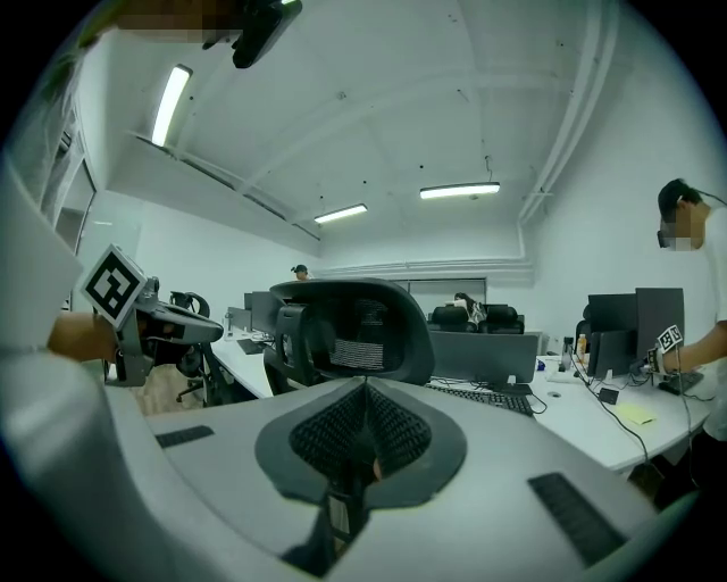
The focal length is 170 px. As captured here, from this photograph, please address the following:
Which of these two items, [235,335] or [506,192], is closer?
[235,335]

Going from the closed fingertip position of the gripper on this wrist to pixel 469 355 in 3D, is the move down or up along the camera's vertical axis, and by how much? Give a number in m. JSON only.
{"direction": "down", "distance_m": 0.271}

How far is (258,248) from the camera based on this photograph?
11.188 ft

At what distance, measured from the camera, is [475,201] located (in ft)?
9.893

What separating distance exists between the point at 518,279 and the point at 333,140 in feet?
13.853

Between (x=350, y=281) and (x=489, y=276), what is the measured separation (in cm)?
396.3

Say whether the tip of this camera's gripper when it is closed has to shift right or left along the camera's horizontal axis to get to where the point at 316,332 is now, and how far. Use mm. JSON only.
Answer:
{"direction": "left", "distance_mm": 63}

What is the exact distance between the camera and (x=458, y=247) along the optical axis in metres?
3.279

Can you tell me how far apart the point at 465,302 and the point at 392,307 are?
9.084 ft

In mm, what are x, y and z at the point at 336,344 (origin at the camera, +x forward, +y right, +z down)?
(260, -42, 85)

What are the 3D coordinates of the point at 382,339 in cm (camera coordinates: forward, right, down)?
(24.8, 2.8, 7.2)

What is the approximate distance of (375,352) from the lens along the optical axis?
0.250m

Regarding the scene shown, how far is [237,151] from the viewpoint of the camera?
2.046 m

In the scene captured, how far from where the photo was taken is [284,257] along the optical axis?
157.07 inches

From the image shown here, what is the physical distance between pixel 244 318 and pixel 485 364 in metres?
2.264

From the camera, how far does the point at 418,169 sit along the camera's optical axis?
2530 mm

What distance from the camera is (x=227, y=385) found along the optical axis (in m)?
0.731

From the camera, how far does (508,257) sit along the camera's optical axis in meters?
2.714

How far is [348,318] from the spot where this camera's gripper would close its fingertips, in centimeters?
14.2

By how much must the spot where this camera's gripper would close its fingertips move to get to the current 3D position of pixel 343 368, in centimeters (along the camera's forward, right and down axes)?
(15.2, -2.5, 7.2)

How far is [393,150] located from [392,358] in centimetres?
304.0

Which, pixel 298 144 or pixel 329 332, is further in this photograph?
pixel 298 144

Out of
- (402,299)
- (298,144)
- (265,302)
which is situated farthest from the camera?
(298,144)

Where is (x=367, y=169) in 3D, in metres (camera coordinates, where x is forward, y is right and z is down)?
(2.663, 0.072, -2.137)

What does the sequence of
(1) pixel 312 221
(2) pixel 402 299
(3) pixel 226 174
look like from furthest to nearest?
(1) pixel 312 221
(3) pixel 226 174
(2) pixel 402 299

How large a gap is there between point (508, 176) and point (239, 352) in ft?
14.277

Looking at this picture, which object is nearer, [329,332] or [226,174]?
[329,332]
